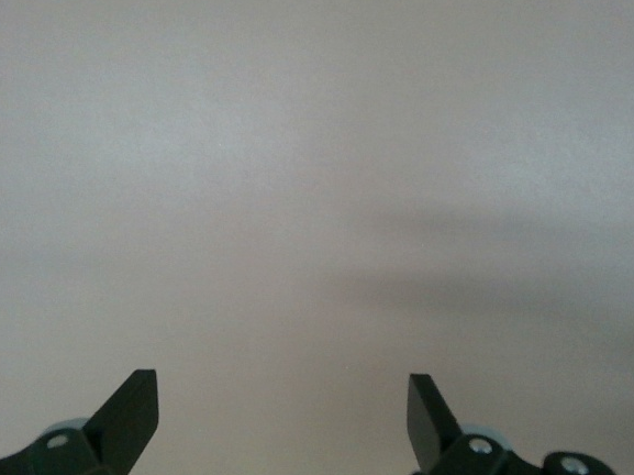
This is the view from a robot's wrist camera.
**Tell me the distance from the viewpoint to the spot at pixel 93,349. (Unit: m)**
0.590

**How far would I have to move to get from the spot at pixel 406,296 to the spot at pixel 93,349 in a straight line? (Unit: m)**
0.441

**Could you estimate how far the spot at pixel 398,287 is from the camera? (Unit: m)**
0.575

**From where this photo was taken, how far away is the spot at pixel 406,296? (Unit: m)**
0.576

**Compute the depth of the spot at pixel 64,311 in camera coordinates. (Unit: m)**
0.584

